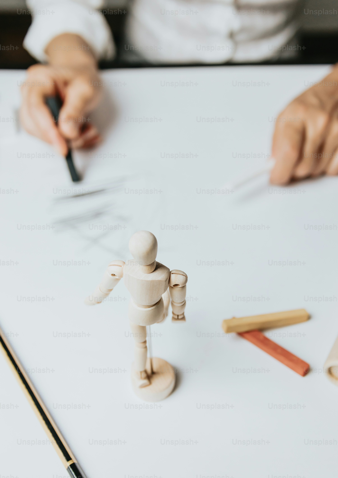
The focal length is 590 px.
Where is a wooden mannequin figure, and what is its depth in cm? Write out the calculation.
Position in the image: (146, 309)
Edges: (139, 231), (154, 400)
Size in pixels = √((154 - 139)² + (400 - 231)²) = 170 px
True size ≈ 11.2 cm
Distance = focal length · true size / size in pixels = 590 · 11.2 / 170 = 38.9 cm
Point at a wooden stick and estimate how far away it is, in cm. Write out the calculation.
Position in the image: (265, 321)
Edges: (222, 326), (309, 314)
Size in pixels = √((309 - 222)² + (326 - 314)²) = 88 px
True size ≈ 6.8 cm
Distance = focal length · true size / size in pixels = 590 · 6.8 / 88 = 45.6 cm
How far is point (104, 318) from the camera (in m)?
0.465
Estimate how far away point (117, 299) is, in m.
0.477
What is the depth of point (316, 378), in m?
0.435
